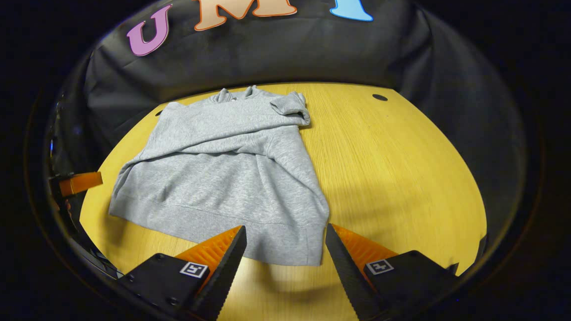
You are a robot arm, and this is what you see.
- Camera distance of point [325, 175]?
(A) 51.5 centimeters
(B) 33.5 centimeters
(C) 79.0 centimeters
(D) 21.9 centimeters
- D
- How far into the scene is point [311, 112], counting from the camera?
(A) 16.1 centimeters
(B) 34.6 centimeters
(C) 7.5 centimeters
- B
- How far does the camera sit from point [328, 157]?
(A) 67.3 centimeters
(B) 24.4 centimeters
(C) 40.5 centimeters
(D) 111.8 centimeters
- B
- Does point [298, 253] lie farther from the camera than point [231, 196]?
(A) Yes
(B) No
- B
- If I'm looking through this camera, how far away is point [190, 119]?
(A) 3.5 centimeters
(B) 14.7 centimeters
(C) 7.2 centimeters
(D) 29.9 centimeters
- D
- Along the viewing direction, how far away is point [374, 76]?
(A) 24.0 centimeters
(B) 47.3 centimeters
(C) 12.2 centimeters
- B
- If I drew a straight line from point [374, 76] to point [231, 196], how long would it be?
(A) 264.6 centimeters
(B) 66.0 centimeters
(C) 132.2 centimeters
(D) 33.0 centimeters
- B
